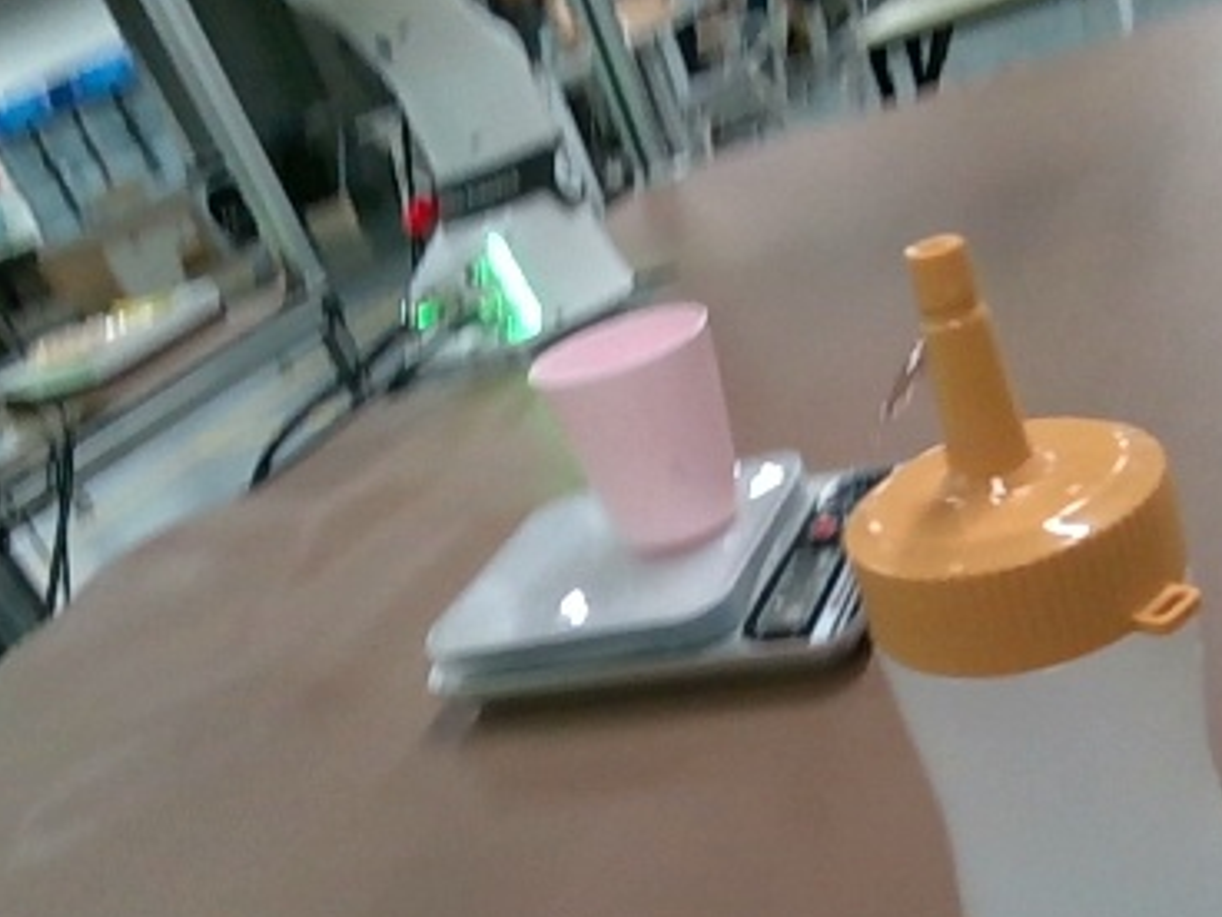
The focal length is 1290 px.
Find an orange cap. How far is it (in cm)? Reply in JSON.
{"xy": [1014, 546], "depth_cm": 18.7}
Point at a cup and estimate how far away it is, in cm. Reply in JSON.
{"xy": [632, 387], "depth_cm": 49.5}
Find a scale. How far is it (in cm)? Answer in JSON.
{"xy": [572, 612], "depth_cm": 52.5}
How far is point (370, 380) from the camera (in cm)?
113.6
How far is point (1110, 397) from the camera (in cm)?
62.5
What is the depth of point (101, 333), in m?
1.88
